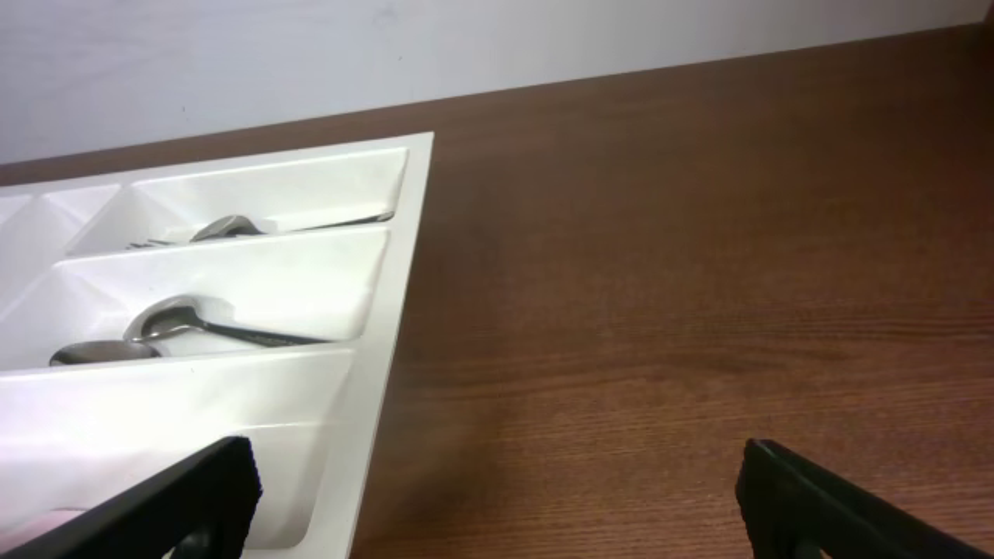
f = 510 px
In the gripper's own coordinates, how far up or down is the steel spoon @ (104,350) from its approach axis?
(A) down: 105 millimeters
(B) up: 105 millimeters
A
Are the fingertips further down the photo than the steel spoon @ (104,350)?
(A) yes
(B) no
A
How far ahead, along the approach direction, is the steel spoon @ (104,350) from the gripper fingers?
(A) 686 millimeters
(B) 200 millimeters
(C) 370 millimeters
B
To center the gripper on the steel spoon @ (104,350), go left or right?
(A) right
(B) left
B
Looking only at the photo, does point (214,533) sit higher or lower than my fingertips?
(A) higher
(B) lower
B
